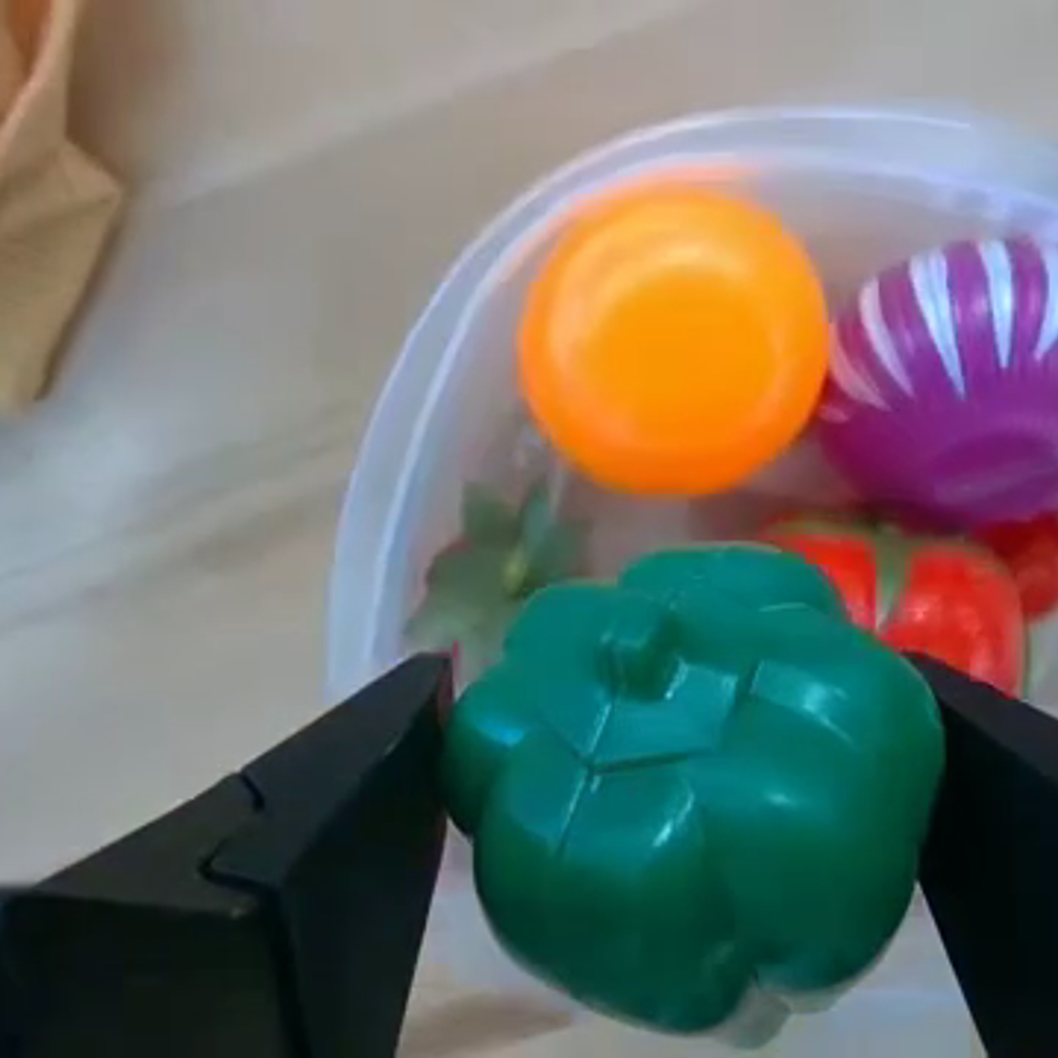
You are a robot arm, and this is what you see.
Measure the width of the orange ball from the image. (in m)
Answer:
0.052 meters
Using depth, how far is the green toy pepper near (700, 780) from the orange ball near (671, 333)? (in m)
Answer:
0.090 meters
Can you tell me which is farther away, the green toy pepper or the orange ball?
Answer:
the orange ball
